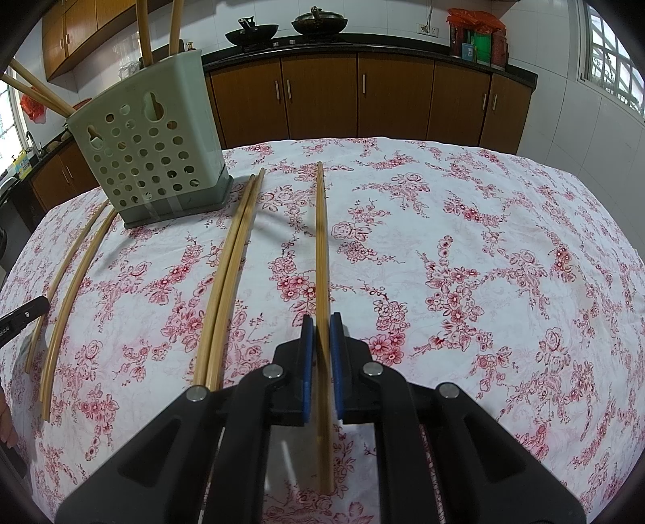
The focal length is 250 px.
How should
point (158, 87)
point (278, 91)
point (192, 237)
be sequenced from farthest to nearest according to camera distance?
point (278, 91), point (192, 237), point (158, 87)

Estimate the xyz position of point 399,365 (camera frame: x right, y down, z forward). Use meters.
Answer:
(0.040, 0.051, 0.113)

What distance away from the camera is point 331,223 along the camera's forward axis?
18.6 centimetres

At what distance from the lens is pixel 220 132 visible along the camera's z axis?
3.809ft

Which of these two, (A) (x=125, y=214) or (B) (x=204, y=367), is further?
(A) (x=125, y=214)

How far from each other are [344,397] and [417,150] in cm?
29.5

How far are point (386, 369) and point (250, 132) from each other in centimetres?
139.7

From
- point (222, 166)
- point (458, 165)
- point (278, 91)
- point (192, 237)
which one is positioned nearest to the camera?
point (192, 237)

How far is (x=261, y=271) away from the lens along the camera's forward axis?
0.158 m

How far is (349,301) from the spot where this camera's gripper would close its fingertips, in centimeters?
2.4

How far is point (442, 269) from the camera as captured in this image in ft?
0.497

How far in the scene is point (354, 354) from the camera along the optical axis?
0.299ft

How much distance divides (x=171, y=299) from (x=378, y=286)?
136 mm

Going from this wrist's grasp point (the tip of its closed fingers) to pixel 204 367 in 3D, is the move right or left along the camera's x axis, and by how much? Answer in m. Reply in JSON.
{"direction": "left", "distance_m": 0.063}

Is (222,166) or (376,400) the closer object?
(376,400)

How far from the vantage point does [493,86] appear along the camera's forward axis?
0.877 m

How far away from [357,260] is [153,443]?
147 mm

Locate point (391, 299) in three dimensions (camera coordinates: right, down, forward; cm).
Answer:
(4.1, 2.1, 13.9)

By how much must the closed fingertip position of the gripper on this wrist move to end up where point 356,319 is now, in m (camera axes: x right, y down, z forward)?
(0.018, -0.006, 0.003)

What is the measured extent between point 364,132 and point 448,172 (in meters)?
1.151

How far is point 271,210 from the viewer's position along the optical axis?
200mm

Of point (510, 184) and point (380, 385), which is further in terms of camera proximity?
point (510, 184)

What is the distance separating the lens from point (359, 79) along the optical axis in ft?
3.209

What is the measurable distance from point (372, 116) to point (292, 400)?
54.16 inches

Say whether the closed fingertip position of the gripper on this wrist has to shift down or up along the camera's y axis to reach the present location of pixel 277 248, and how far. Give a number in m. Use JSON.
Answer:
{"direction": "up", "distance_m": 0.047}

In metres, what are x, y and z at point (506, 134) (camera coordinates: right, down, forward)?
(1.192, -0.825, 1.096)

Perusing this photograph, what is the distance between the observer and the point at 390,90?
3.325 feet
